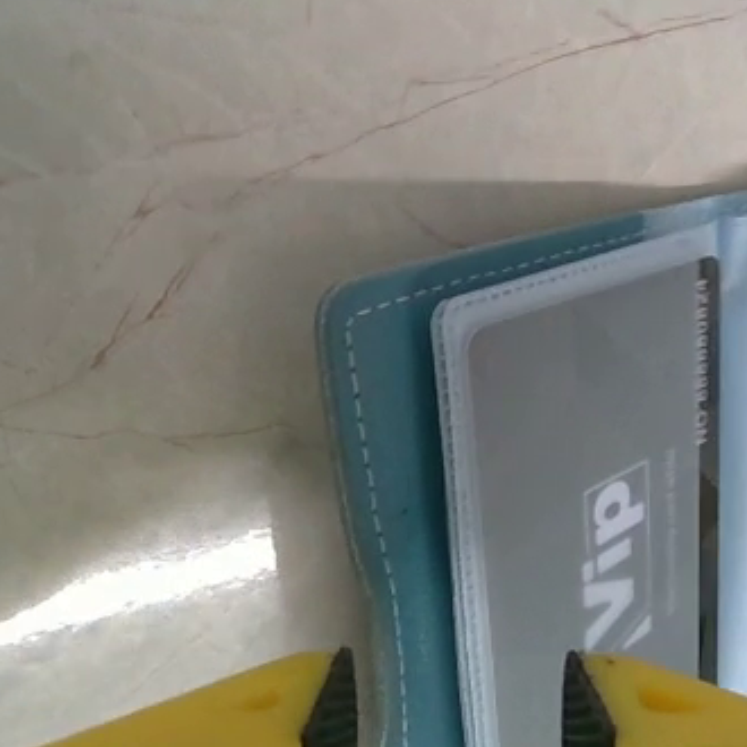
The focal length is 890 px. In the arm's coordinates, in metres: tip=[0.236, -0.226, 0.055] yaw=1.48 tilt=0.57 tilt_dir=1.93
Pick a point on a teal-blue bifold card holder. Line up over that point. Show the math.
Teal-blue bifold card holder: at (388, 451)
Spot straight below the gripper: (376, 617)
Gap right in the image ≈ 0.001 m
Gap up in the image ≈ 0.022 m
Image right, in the arm's axes = (cos(yaw), sin(yaw)) = (cos(1.48), sin(1.48)) = (0.091, 0.996)
Image up, in the arm's axes = (-sin(yaw), cos(yaw)) = (-0.996, 0.091)
Move = gap right × image right + gap up × image up = 0.001 × (0.091, 0.996) + 0.022 × (-0.996, 0.091) = (-0.022, 0.003) m
Goal = tip + move = (0.236, -0.226) + (-0.022, 0.003) = (0.214, -0.223) m
Distance to move = √((-0.022)² + 0.003²) = 0.022 m
Lined up to begin with (within 0.02 m)? 0.022 ≥ 0.02, so no
